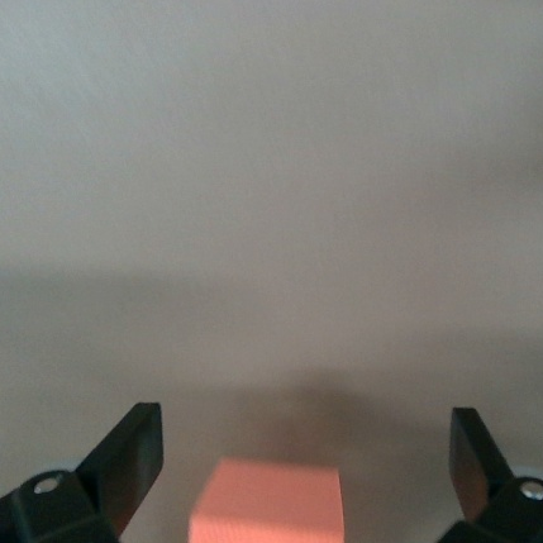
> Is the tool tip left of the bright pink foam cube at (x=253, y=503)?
no
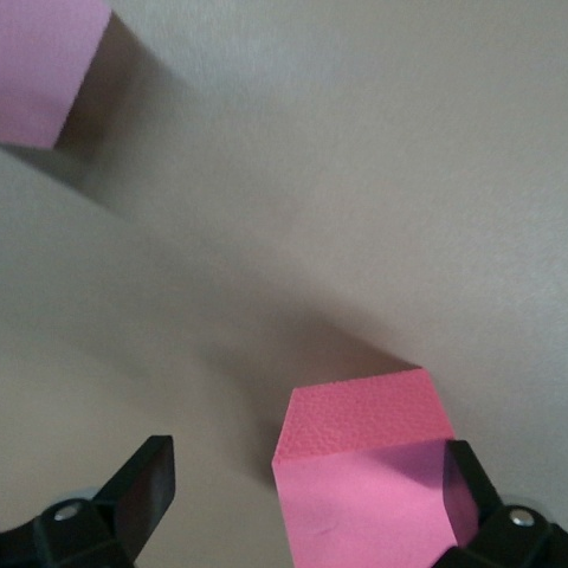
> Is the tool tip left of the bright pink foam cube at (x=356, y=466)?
yes
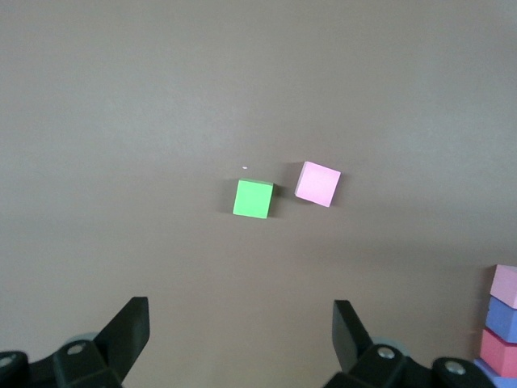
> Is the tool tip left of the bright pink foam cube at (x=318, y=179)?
yes
